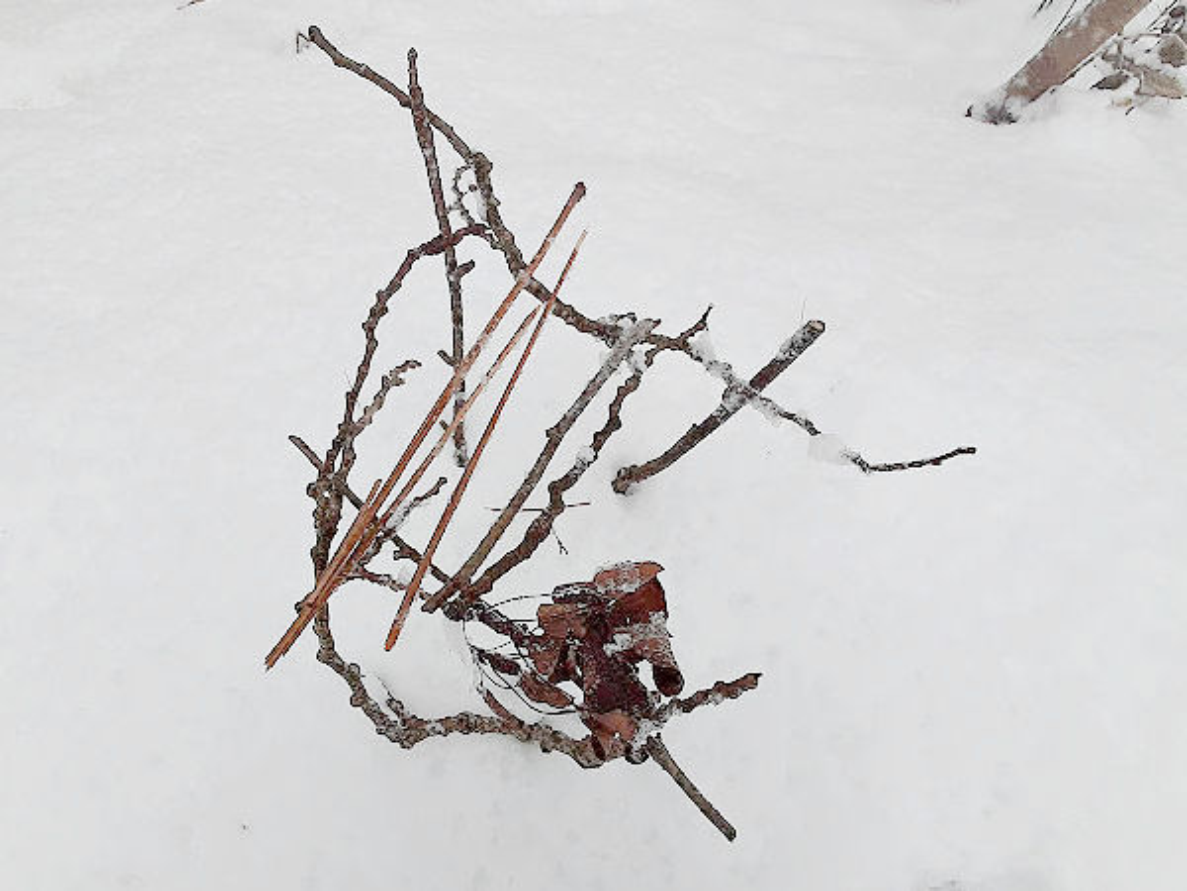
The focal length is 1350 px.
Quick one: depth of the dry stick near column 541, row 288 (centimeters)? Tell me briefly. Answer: Depth: 105.2 centimetres.
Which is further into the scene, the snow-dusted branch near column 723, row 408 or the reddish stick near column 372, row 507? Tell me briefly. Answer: the snow-dusted branch
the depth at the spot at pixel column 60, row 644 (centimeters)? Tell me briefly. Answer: 114.5 centimetres from the camera.
